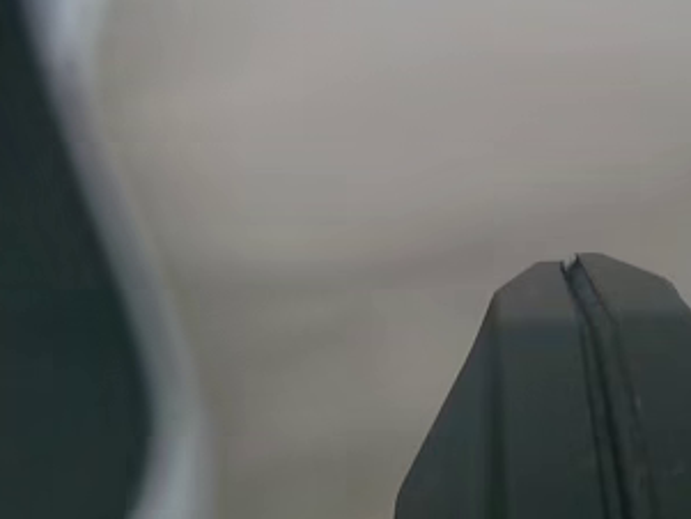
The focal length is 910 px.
Input: Which has the lower depth value, pixel (602, 513) or pixel (24, 226)?
A. pixel (602, 513)
B. pixel (24, 226)
Output: A
Input: Tell me the distance from the viewpoint to pixel (464, 513).
A. 6.2 centimetres
B. 12.5 centimetres
C. 1.5 centimetres
D. 3.1 centimetres
Output: A
Input: Need depth of pixel (664, 465) from the camera.
A. 32.1 centimetres
B. 18.3 centimetres
C. 10.5 centimetres
D. 6.0 centimetres
Output: D
Input: please estimate depth for pixel (584, 419)
A. 6.4 centimetres
B. 3.2 centimetres
Output: A
Input: Not the pixel distance, the real one: how far is pixel (664, 465) from pixel (568, 506)?
Output: 0.8 centimetres
